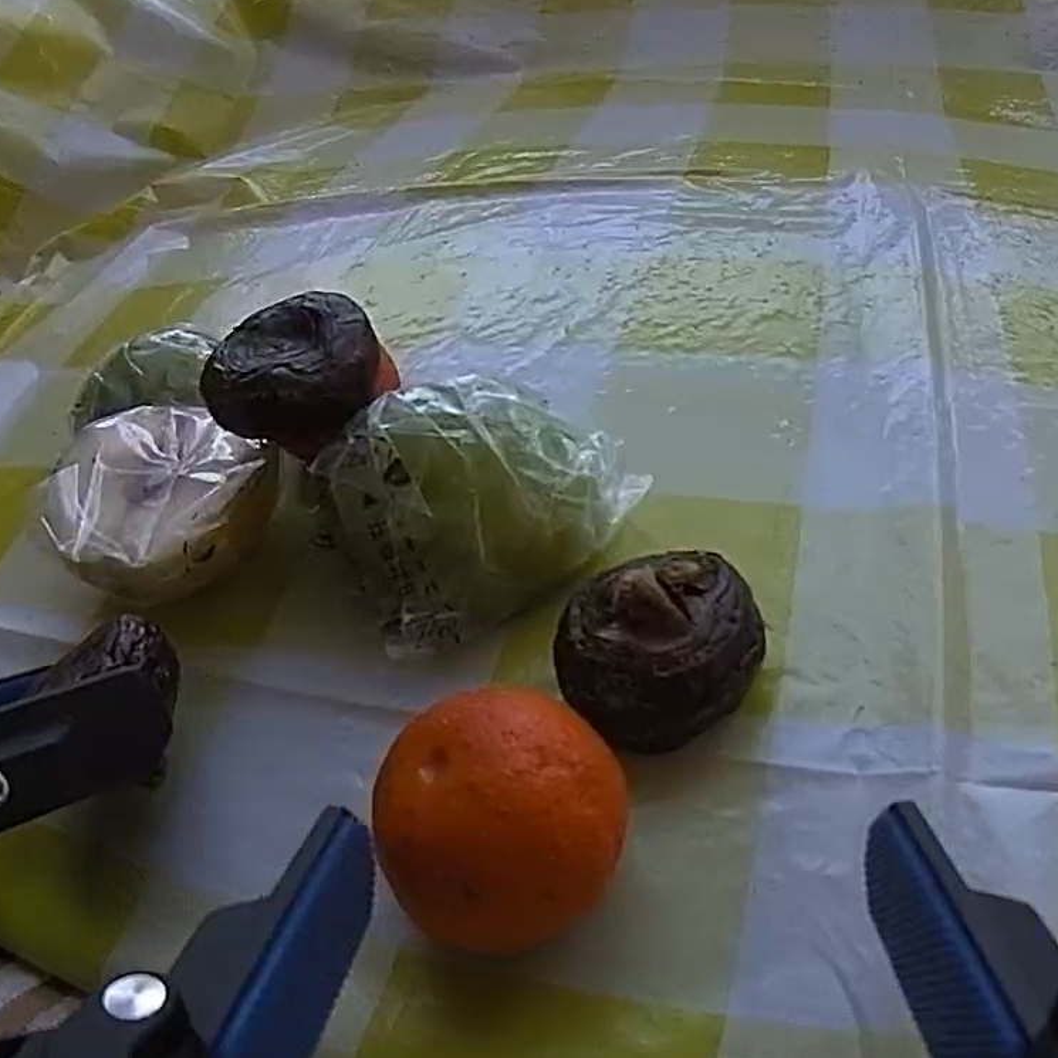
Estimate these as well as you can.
Q1. Put a dot at the midpoint of the orange seen at (496, 797) and the fruit seen at (662, 644): is the orange seen at (496, 797) to the dot's right or left?
A1. Left.

Q2. In the camera's image, would moving the fruit seen at (662, 644) straight to the right head it toward the orange seen at (496, 797)?
A2. No.

